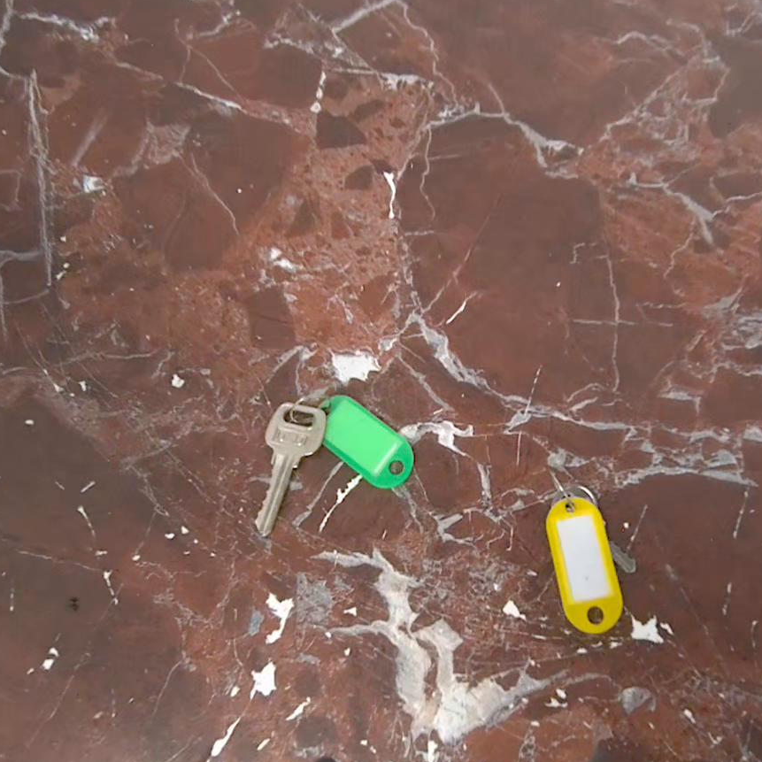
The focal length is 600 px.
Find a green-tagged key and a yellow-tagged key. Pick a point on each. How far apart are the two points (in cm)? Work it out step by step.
Green-tagged key: at (361, 438), depth ≈ 25.0 cm
Yellow-tagged key: at (591, 597), depth ≈ 22.4 cm
Gap across the image ≈ 10.6 cm
Depth gap = 25.0 - 22.4 = 2.6 cm
Total distance = √(gap across the image² + depth gap²) = √(10.6² + 2.6²) = 10.9 cm
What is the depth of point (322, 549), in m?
0.238
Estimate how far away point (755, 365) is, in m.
0.259
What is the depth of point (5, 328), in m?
0.278
